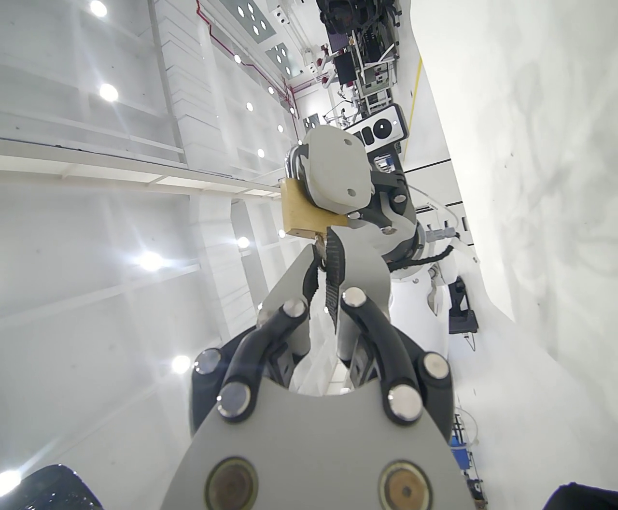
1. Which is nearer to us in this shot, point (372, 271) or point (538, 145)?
point (372, 271)
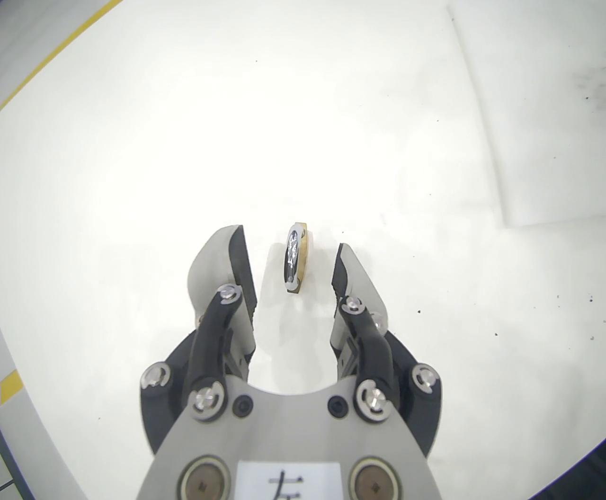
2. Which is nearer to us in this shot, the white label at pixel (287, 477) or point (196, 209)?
the white label at pixel (287, 477)
